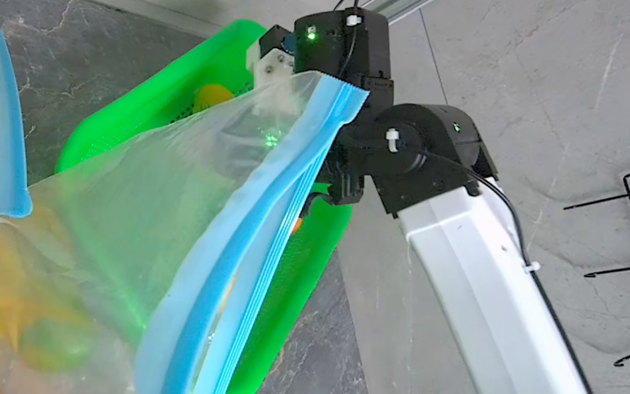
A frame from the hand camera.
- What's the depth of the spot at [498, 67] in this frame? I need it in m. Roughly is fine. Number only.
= 0.75
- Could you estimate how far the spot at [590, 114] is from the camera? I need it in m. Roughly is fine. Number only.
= 0.69
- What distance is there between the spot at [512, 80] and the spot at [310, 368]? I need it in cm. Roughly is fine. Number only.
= 44
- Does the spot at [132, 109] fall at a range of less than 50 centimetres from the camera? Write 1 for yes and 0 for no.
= 1
